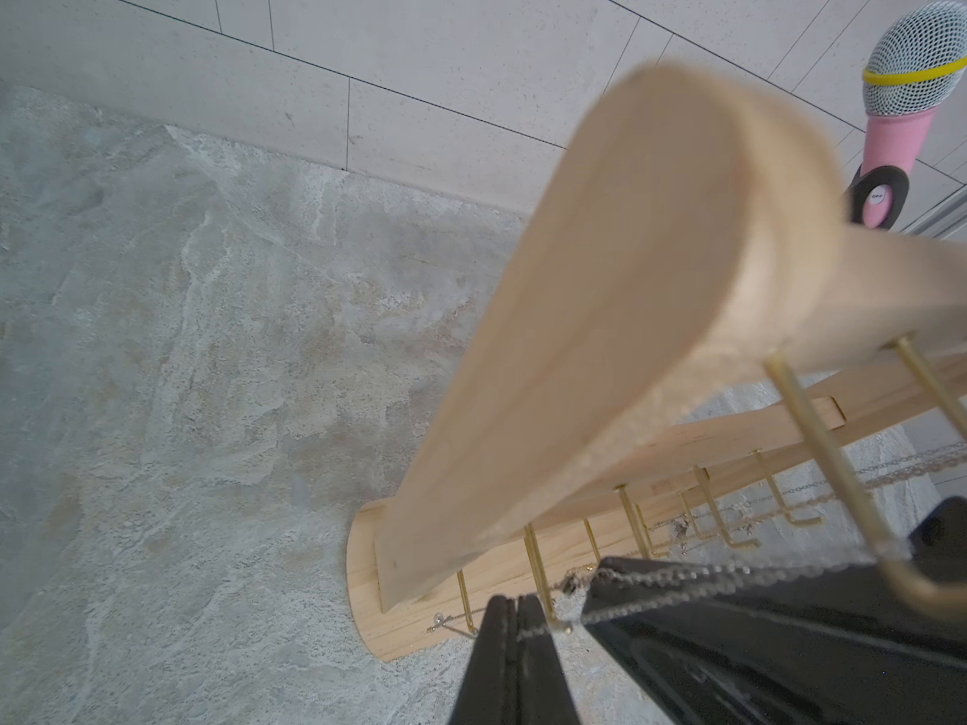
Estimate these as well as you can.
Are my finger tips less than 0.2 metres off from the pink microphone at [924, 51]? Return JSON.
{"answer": false}
